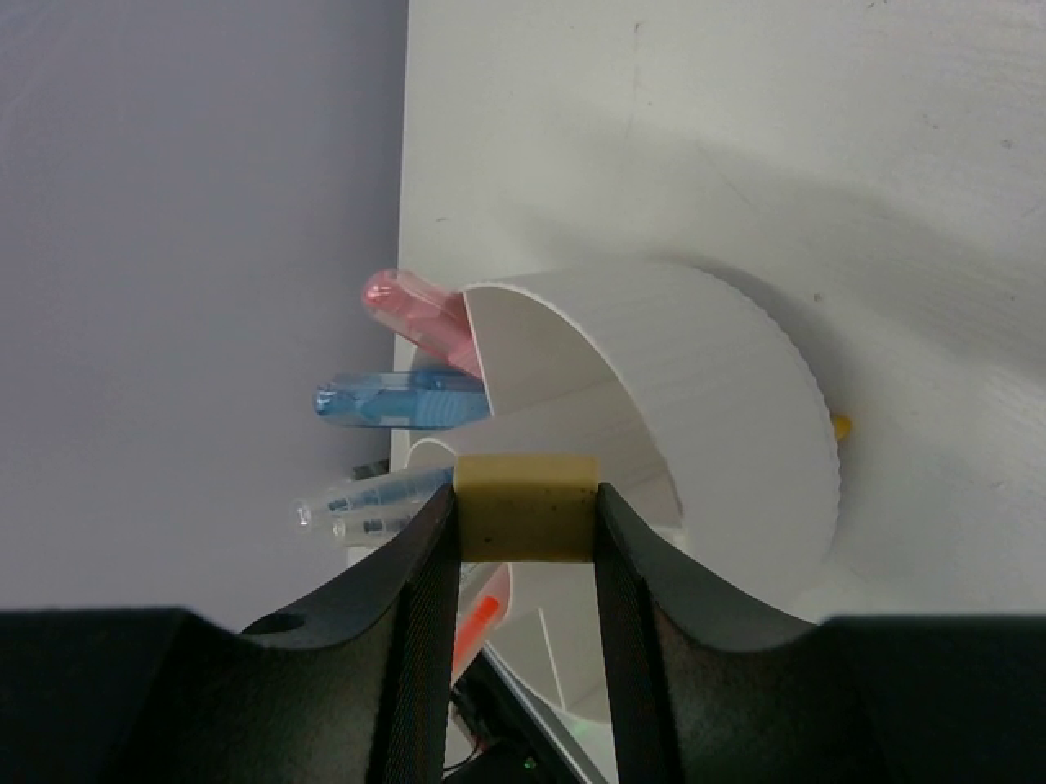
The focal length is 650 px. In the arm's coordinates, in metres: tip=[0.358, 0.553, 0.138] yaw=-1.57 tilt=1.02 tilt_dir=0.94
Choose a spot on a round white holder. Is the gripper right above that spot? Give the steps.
Round white holder: pixel (737, 425)
Spot straight below the gripper: (816, 379)
Error right in the picture ≈ 0.016 m, after correcting for the viewing angle (in raw pixels, the point is left of the landing spot)
Error up in the picture ≈ 0.005 m, after correcting for the viewing angle (in raw pixels, the point is below the landing spot)
Picture right, in the arm's axes = (cos(yaw), sin(yaw)) = (cos(-1.57), sin(-1.57)) = (0.001, -1.000)
Picture up, in the arm's axes = (-sin(yaw), cos(yaw)) = (1.000, 0.001)
Move = error right × picture right + error up × picture up = 0.016 × (0.001, -1.000) + 0.005 × (1.000, 0.001) = (0.005, -0.016) m
Goal = tip + move = (0.358, 0.553) + (0.005, -0.016) = (0.363, 0.537) m
Length of the move = √(0.005² + (-0.016)²) = 0.017 m
Lined up (within 0.02 m)? 0.017 < 0.02, so yes
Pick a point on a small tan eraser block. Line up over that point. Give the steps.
Small tan eraser block: pixel (523, 512)
Spot straight below the gripper: (816, 379)
Error right in the picture ≈ 0.010 m, after correcting for the viewing angle (in raw pixels, the point is left of the landing spot)
Error up in the picture ≈ 0.000 m
Picture right, in the arm's axes = (cos(yaw), sin(yaw)) = (cos(-1.57), sin(-1.57)) = (0.001, -1.000)
Picture up, in the arm's axes = (-sin(yaw), cos(yaw)) = (1.000, 0.001)
Move = error right × picture right + error up × picture up = 0.010 × (0.001, -1.000) + 0.000 × (1.000, 0.001) = (0.000, -0.010) m
Goal = tip + move = (0.358, 0.553) + (0.000, -0.010) = (0.358, 0.543) m
Length of the move = √(0.000² + (-0.010)²) = 0.010 m
Lined up before the move (within 0.02 m)? 0.010 < 0.02, so yes
